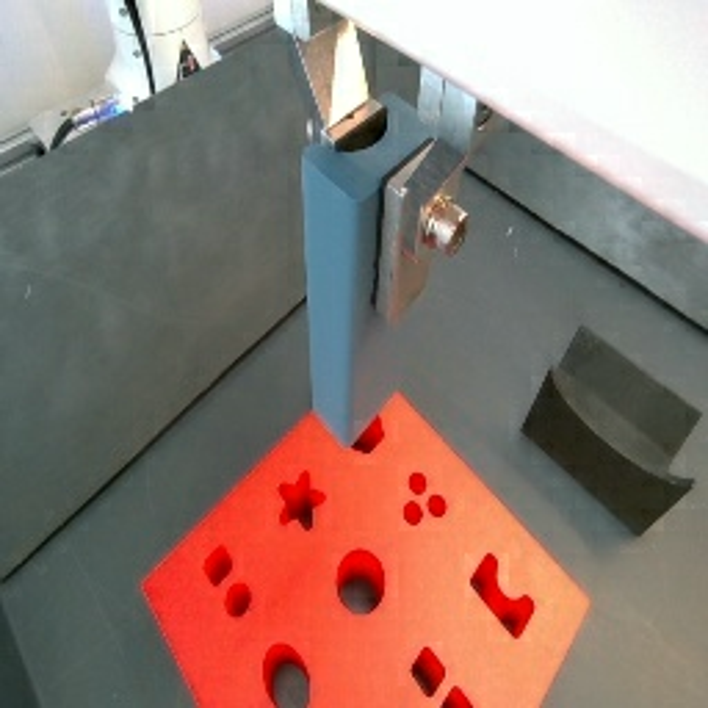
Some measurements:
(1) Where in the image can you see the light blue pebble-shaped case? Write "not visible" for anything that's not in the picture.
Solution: not visible
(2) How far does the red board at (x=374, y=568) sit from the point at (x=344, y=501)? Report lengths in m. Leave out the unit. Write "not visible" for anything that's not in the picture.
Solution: 0.044
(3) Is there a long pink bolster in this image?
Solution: No
